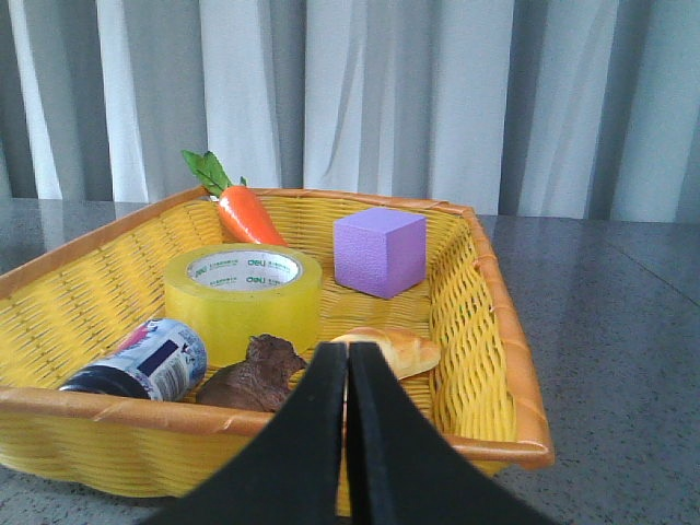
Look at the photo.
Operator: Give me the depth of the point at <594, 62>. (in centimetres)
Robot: 68.7 cm
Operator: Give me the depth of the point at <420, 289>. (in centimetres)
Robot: 48.3 cm
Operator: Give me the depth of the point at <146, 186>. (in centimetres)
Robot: 75.4 cm
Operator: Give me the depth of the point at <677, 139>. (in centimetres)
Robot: 73.0 cm
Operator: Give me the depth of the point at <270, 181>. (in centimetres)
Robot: 75.1 cm
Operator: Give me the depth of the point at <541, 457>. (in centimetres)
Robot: 18.8 cm
